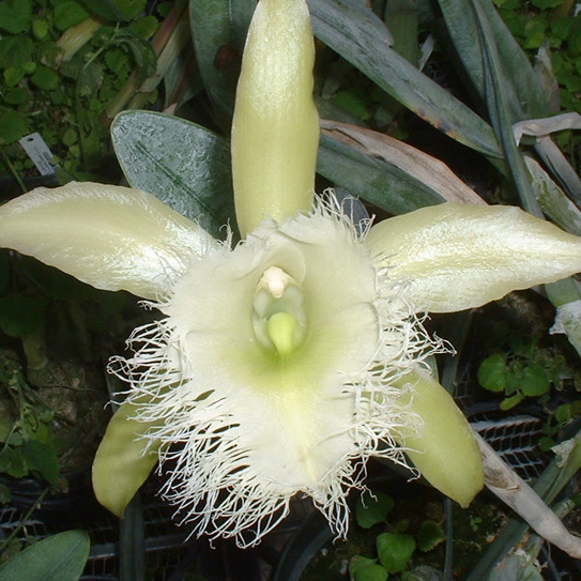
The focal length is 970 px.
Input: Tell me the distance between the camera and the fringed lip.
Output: 27.8 cm.
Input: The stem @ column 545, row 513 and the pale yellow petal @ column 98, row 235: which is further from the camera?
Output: The stem.
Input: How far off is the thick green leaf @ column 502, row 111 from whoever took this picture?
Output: 33.5 cm.
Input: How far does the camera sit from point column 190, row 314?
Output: 27.7 cm.
